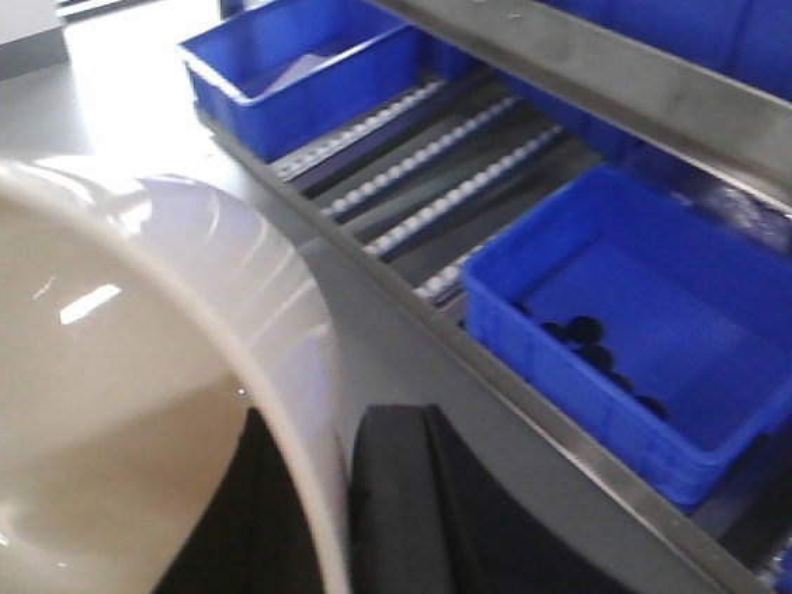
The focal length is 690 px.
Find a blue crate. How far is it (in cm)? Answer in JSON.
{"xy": [687, 297], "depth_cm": 122.0}
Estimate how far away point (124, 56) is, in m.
2.16
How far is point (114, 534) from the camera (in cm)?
16.8
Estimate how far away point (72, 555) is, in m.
0.17
